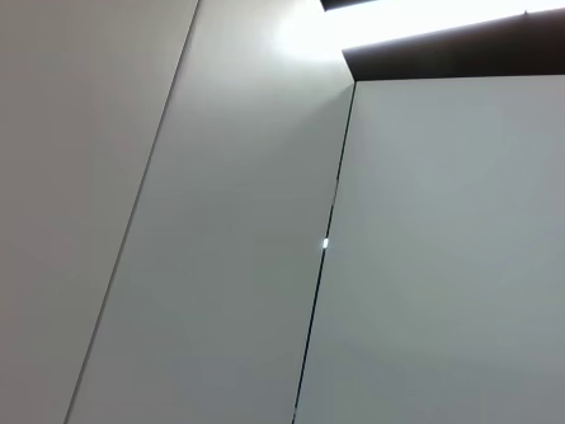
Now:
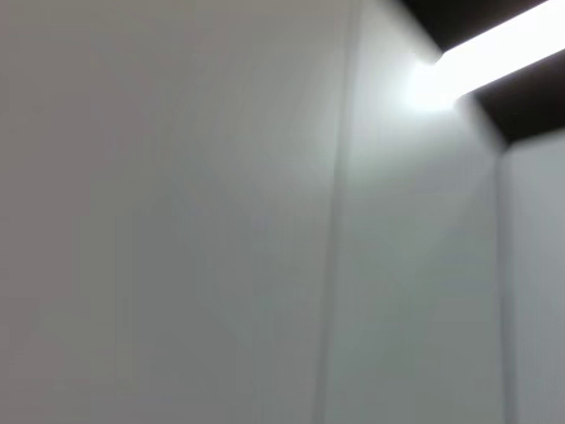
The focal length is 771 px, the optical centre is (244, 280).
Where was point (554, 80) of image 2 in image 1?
[423, 57]
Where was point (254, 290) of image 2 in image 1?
[65, 113]
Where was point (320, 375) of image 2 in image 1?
[119, 226]
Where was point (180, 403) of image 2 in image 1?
out of view
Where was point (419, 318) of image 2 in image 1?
[236, 210]
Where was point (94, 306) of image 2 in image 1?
out of view
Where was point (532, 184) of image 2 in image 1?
[375, 124]
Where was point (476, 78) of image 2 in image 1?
[355, 34]
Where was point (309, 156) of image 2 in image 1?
[158, 2]
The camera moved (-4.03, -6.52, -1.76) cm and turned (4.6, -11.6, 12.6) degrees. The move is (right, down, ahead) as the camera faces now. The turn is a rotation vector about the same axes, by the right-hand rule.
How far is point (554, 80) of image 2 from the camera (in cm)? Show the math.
In image 1: (423, 57)
Lens distortion: small
Without the rotation = (423, 57) rotated by (-4.6, 11.6, -12.6) degrees = (540, 58)
Disparity in y = 58 − 80 = -22 px
Pixels from centre = 58 − 280 = -222 px
Depth = (focal length × move down − pixels from centre × move ahead) / disparity = (771 × (-6.52) − (-222) × (-1.76)) / (-22) = (-5026.92 − 390.72) / (-22) = -5417.64 / (-22) = 246.3 cm
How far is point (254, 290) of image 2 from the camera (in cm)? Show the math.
In image 1: (65, 113)
Lens distortion: small
Without the rotation = (65, 113) rotated by (-4.6, 11.6, -12.6) degrees = (200, 205)
Disparity in y = 205 − 290 = -85 px
Pixels from centre = 205 − 280 = -75 px
Depth = (focal length × move down − pixels from centre × move ahead) / disparity = (771 × (-6.52) − (-75) × (-1.76)) / (-85) = (-5026.92 − 132) / (-85) = -5158.92 / (-85) = 60.7 cm
